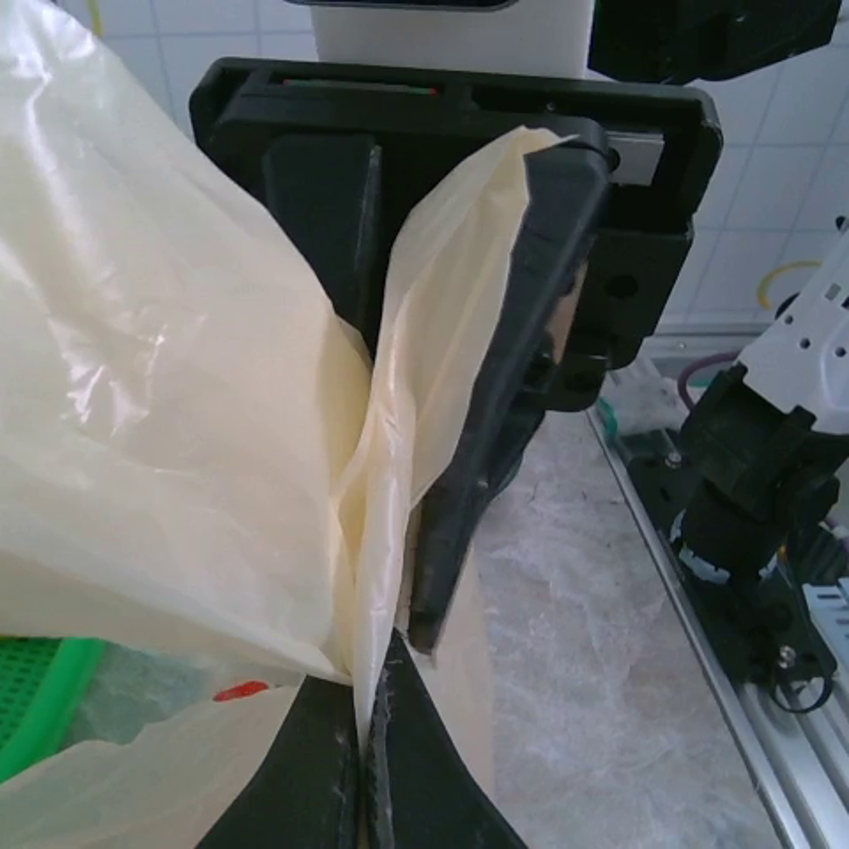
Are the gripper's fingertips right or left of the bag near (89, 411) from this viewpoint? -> Right
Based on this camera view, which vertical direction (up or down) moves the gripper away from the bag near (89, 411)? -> Down
